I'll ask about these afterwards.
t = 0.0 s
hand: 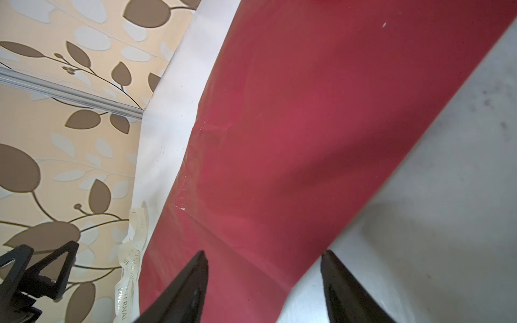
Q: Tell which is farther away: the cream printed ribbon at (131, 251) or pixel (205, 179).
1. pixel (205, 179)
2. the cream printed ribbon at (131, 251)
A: 2
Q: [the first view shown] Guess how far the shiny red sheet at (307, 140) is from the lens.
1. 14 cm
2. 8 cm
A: 1
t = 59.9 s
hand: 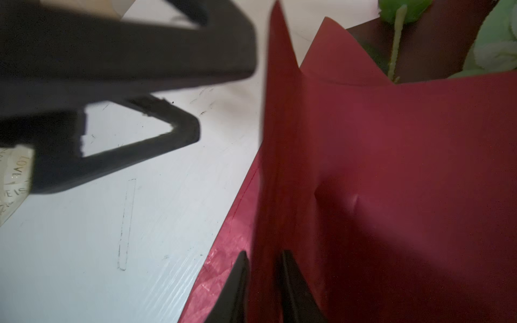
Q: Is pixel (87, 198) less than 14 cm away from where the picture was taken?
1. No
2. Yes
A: 1
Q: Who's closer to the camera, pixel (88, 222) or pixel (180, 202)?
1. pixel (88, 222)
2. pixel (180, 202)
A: 2
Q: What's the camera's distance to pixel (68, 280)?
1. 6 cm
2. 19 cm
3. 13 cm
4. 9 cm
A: 2
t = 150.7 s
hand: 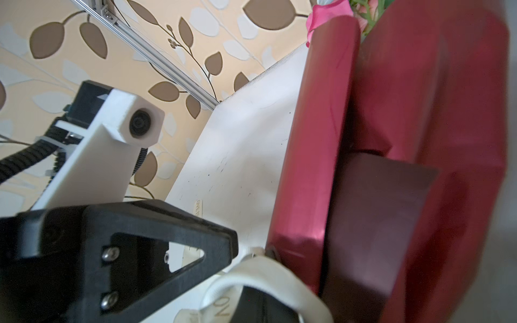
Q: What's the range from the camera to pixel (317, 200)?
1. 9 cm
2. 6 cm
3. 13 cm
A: 1
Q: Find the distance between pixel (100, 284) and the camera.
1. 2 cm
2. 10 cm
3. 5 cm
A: 2
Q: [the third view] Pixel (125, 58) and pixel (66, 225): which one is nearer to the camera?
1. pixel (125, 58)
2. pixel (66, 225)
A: 2
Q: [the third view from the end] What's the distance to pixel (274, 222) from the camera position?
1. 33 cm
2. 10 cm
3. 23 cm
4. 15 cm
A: 4
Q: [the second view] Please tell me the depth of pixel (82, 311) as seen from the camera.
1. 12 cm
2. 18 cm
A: 2
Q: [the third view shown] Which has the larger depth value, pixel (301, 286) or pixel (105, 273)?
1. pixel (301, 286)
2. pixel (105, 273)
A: 2
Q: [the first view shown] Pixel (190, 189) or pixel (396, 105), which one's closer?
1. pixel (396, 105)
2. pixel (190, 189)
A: 1
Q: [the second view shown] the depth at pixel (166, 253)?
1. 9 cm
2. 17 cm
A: 2
